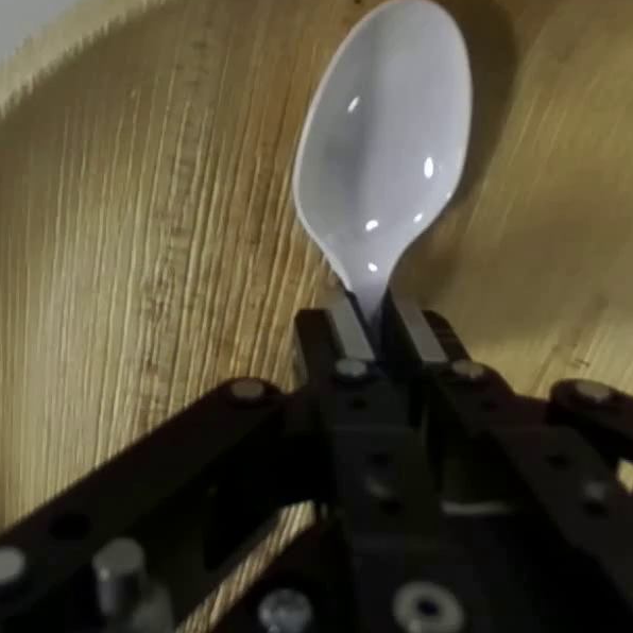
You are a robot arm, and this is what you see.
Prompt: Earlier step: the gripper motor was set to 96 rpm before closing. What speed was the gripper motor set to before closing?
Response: 96 rpm

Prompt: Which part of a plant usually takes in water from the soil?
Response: The roots

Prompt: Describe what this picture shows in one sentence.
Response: A black mechanical gripper holds a shiny white spoon over a brown, wood-grained surface.

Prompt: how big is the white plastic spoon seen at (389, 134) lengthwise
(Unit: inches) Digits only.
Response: 2

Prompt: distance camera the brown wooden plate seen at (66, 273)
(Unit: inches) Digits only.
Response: 7

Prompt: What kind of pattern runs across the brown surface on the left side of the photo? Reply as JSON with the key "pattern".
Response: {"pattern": "streaky lines like wood grain"}

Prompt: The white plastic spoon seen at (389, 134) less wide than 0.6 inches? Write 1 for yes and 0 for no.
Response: 0

